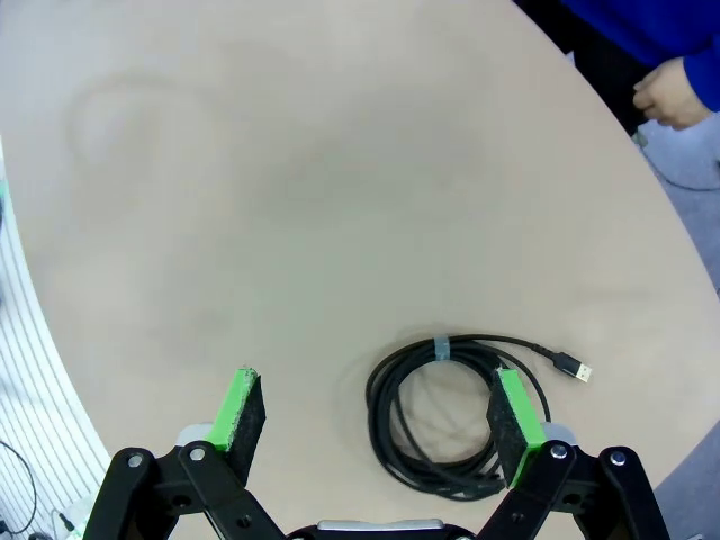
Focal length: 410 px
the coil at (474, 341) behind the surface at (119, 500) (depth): 23.8 cm
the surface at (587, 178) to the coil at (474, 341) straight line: 18.1 cm
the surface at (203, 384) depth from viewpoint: 32.6 cm
